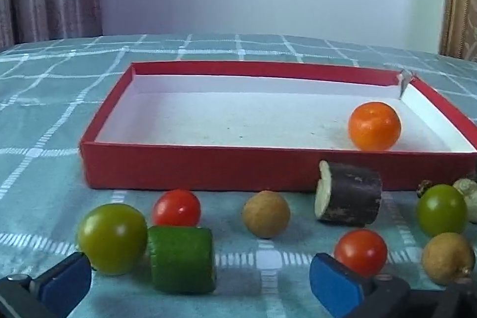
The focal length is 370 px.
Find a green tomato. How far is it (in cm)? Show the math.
Position in the image: (113, 232)
Edge pixels: (112, 203), (112, 275)
Apparent size = 275 - 203 = 72 px
Actual size ≈ 3.5 cm
Distance from the camera = focal length * actual size / apparent size = 370 * 3.5 / 72 = 18.0 cm
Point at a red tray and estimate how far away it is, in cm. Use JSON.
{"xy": [207, 125], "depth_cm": 32.0}
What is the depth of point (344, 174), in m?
0.199
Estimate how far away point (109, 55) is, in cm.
54.1
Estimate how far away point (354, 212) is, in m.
0.197
